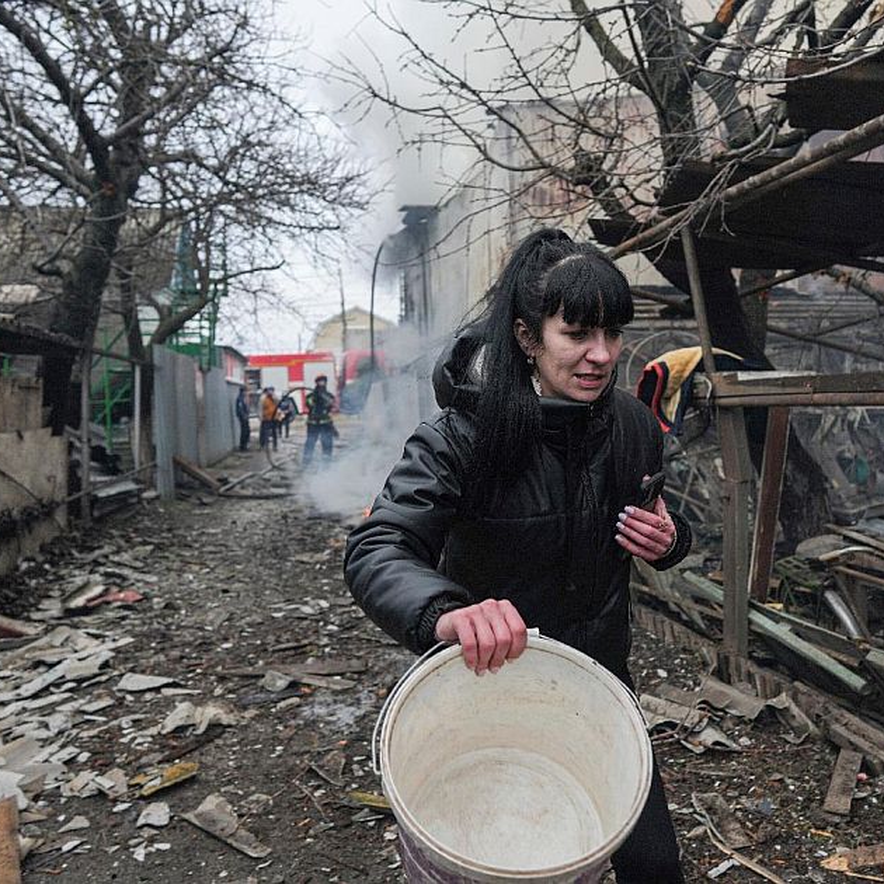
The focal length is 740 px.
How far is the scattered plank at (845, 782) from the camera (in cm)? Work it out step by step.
Edge pixels: (851, 749), (834, 816)
Physical size: about 33.3 cm
Apparent size = sqrt((851 - 834)^2 + (816 - 749)^2) = 69 px
Depth = focal length * physical size / apparent size = 740 * 33.3 / 69 = 357.1 cm
